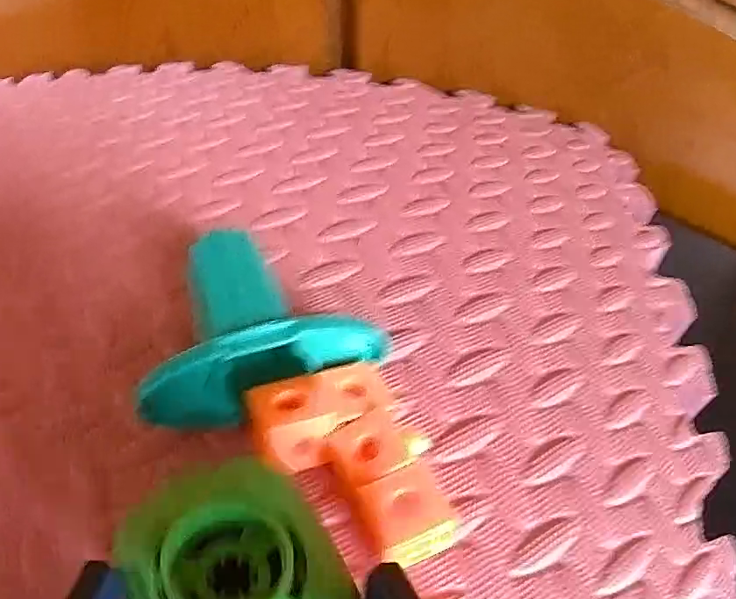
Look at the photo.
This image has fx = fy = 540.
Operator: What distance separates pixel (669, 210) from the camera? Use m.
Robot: Approx. 0.402 m
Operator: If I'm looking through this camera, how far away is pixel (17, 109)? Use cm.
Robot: Approx. 34.2 cm
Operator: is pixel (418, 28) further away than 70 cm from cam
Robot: No
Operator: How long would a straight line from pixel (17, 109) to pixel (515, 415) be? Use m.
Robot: Approx. 0.404 m
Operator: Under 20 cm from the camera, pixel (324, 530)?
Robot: Yes
